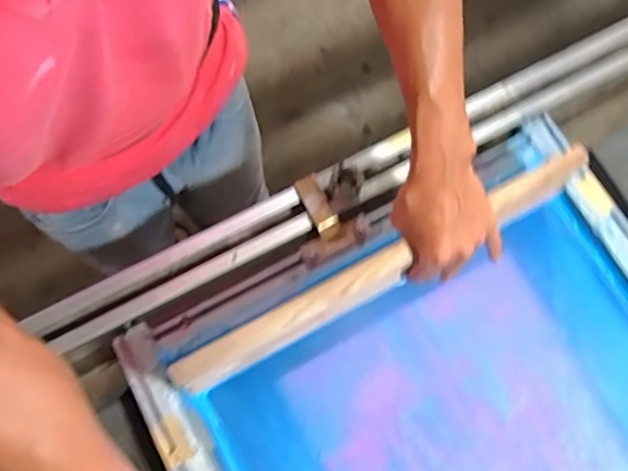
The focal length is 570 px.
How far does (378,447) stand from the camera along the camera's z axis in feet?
2.009

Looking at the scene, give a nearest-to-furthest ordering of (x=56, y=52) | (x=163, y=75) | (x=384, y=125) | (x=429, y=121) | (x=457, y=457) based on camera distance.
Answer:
(x=56, y=52) → (x=163, y=75) → (x=429, y=121) → (x=457, y=457) → (x=384, y=125)

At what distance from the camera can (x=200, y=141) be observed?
0.701m

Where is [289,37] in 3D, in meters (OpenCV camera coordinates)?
(-0.065, -0.534, 1.530)

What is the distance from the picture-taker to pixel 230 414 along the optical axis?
0.606 meters

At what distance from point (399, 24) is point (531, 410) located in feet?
1.428

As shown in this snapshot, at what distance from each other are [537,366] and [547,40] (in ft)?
4.266

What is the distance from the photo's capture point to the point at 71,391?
0.420 meters

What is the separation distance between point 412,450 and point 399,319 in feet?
0.469

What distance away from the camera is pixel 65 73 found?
0.323m

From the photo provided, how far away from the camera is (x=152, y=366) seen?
0.596 m

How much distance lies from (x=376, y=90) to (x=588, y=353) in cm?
102.1

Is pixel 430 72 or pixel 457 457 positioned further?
pixel 457 457

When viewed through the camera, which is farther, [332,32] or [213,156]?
[332,32]

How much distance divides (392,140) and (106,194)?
0.327 meters

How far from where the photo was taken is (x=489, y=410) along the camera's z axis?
628mm

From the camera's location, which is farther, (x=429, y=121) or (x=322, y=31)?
(x=322, y=31)

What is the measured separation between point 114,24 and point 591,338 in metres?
0.584

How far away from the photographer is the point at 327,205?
646mm

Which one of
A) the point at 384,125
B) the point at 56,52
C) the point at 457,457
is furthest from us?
the point at 384,125

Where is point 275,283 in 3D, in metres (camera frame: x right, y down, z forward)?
(-0.043, 0.053, 0.630)

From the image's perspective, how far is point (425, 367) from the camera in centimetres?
64.4

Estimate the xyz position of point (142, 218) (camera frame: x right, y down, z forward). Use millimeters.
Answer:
(-223, -22, 738)
